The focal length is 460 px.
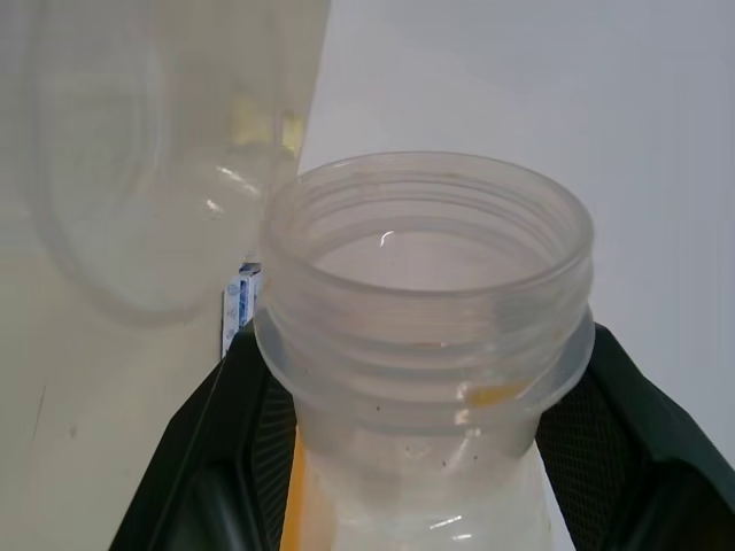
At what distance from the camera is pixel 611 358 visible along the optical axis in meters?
0.070

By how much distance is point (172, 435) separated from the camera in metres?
0.062

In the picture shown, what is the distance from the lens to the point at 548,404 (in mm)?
72

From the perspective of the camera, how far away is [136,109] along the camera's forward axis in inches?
10.74

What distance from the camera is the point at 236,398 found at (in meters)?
0.065

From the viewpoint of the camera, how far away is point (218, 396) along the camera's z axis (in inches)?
2.56

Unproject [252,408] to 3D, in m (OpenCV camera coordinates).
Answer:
(-0.015, 0.019, 0.064)

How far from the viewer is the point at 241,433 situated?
6.0 cm

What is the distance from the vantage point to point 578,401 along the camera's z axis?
70 mm

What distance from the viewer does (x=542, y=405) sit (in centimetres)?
7.1
